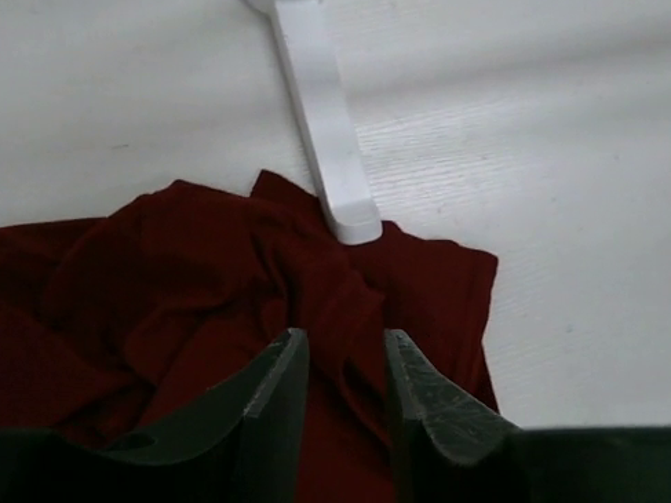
Prompt: Is it more than 600 millimetres from the camera to the point at x=104, y=166? Reply YES or NO.
Response: NO

Prompt: Who's closer to the camera, the point at x=13, y=325 or the point at x=113, y=153?
Response: point at x=13, y=325

Prompt: What is the depth value of the point at x=324, y=252, in millimeters? Just the number.
Response: 310

